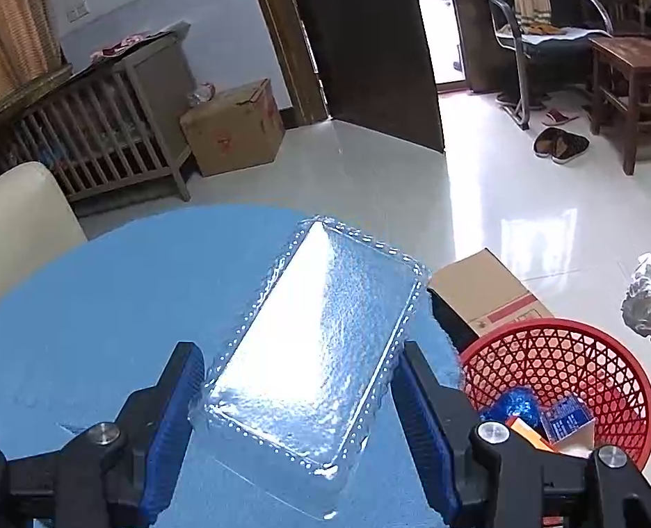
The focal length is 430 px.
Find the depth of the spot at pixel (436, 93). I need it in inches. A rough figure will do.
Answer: 69 inches
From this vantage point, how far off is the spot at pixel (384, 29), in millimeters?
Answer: 1728 millimeters
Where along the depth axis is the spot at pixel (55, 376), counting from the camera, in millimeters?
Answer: 490 millimeters
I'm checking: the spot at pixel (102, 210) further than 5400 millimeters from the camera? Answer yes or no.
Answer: no
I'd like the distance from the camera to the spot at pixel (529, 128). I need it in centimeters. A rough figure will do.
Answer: 192 centimeters
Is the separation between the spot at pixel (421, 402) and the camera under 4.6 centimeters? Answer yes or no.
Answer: no
